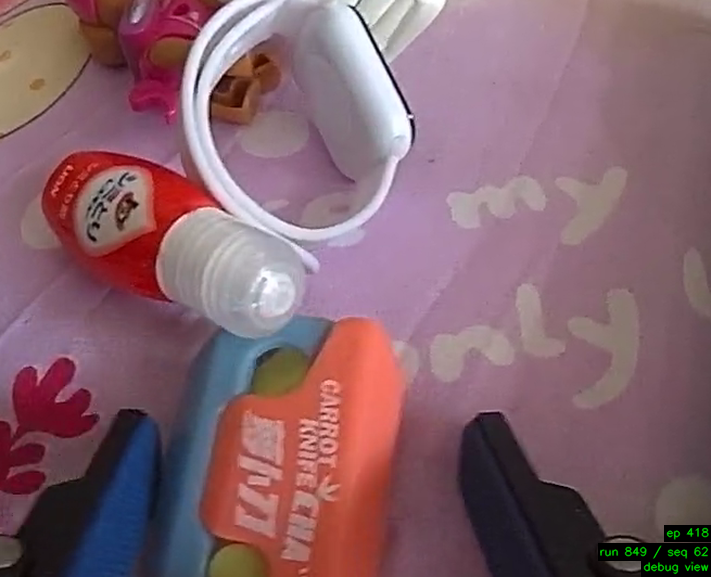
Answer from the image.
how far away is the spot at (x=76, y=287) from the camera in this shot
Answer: 15.0 centimeters.
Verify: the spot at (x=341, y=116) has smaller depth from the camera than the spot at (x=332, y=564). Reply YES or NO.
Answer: NO.
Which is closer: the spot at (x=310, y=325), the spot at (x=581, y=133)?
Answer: The spot at (x=310, y=325).
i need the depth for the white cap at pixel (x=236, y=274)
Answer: 11.3 centimeters.
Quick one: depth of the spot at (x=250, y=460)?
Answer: 10.9 centimeters.
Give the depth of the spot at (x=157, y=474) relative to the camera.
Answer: 11.3 centimeters.
